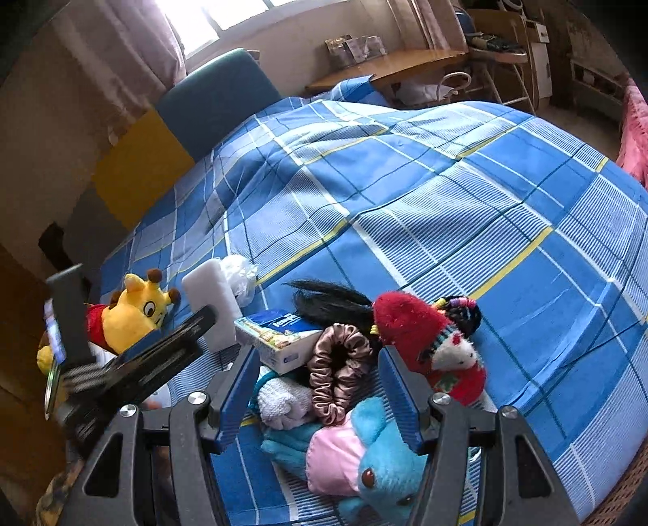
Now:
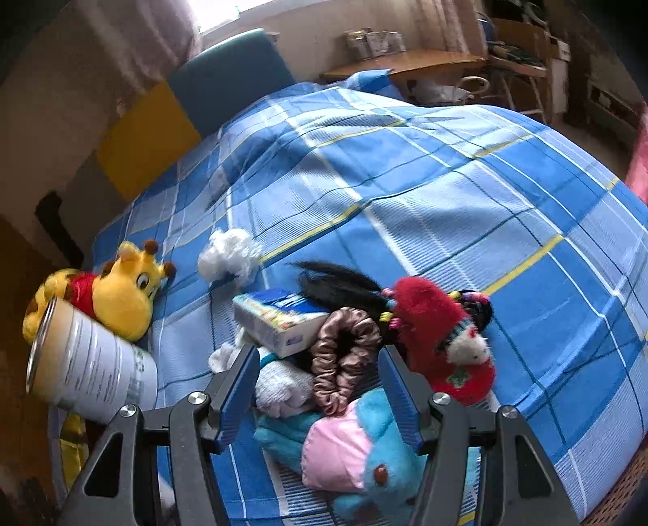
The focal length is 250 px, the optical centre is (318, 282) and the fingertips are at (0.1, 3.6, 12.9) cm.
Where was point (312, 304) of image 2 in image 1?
[306, 322]
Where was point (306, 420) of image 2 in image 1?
[307, 431]
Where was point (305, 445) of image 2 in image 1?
[307, 454]
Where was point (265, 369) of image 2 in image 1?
[265, 386]
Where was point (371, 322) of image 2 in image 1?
[361, 335]
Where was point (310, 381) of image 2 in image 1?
[309, 394]
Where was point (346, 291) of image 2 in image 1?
[337, 308]
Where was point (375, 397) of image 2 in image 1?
[368, 405]
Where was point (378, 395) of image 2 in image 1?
[371, 404]
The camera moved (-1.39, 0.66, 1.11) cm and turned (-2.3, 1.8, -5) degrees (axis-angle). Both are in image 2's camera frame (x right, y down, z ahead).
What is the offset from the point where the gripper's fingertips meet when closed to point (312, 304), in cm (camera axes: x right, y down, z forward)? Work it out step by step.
Match in image 1: (306, 322)
Lens distortion: small
With the camera's turn undone = (306, 322) rotated by (2.3, -1.8, 5) degrees = (295, 310)
Disparity in x = 295 - 312 = -17 px
Pixels from centre = 295 - 318 = -23 px
Depth = (focal length * move right - pixels from centre * move ahead) / disparity = (250 * (-1.39) - (-23) * 1.11) / (-17) = (-347.5 - (-25.53)) / (-17) = -321.97 / (-17) = 18.9 cm
Right of the camera = (x - centre x) * depth / focal length = (312 - 318) * 18.9 / 250 = -0.5 cm
Down from the camera = (y - centre y) * depth / focal length = (304 - 282) * 18.9 / 250 = 1.7 cm
Offset = (right, down, depth) - fingertips = (-0.5, 1.7, 18.9) - (0.1, 3.6, 12.9) = (-0.6, -1.9, 6.0) cm
Between the fingers? no
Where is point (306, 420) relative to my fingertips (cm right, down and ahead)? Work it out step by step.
Match in image 1: (307, 431)
Lens distortion: too large to triangulate
Depth ≈ 15.9 cm
Right of the camera ≈ -0.8 cm
Down from the camera ≈ 9.9 cm
Offset = (right, down, depth) - fingertips = (-0.8, 9.9, 15.9) - (0.1, 3.6, 12.9) = (-0.9, 6.3, 3.0) cm
Between the fingers? no
